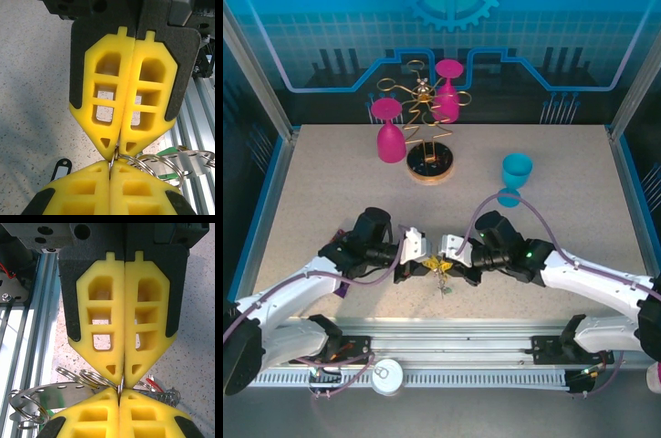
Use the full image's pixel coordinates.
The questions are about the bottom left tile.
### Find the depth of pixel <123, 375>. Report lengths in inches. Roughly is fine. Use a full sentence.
Pixel <123, 375> is at a depth of 4 inches.

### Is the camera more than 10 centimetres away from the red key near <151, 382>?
Yep

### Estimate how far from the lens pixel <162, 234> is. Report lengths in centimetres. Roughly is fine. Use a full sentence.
Pixel <162, 234> appears at a camera distance of 7 centimetres.

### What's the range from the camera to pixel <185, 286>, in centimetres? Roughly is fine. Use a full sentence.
Pixel <185, 286> has a depth from the camera of 33 centimetres.

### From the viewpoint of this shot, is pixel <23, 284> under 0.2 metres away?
Nope

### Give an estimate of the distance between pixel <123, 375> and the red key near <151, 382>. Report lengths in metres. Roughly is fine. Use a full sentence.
Between pixel <123, 375> and the red key near <151, 382>, the distance is 0.17 metres.

